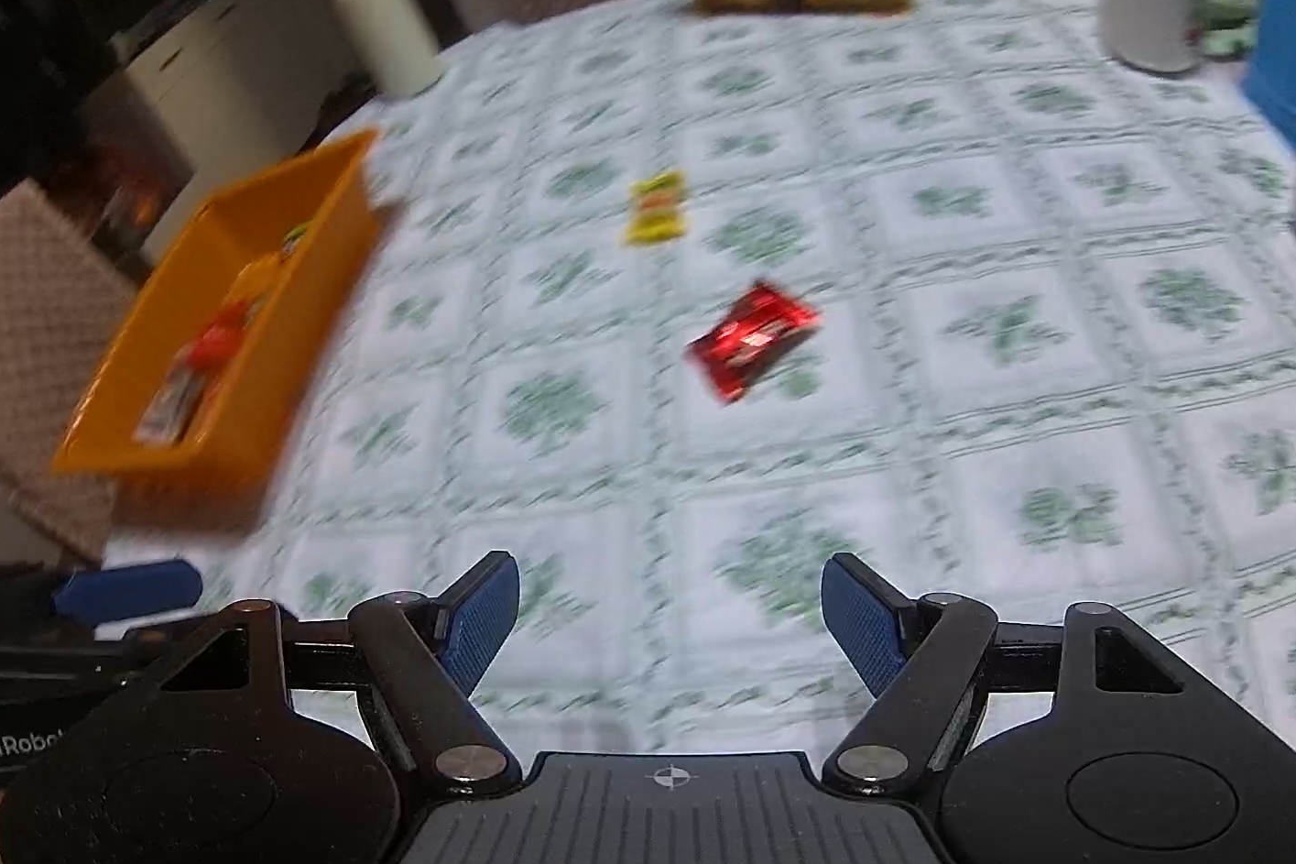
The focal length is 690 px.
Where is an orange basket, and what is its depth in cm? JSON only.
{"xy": [325, 208], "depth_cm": 36.9}
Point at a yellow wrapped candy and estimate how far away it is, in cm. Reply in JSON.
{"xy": [657, 210], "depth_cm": 35.8}
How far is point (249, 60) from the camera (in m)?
2.060
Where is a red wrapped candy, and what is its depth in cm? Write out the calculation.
Pixel: (751, 338)
Opposite edges: (705, 377), (795, 298)
Size in the image = √((795 − 705)² + (377 − 298)²) = 120 px
Actual size ≈ 5.1 cm
Depth = focal length × actual size ÷ size in the image = 690 × 5.1 ÷ 120 = 29.3 cm
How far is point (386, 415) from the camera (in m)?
0.334
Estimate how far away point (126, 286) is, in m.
0.811
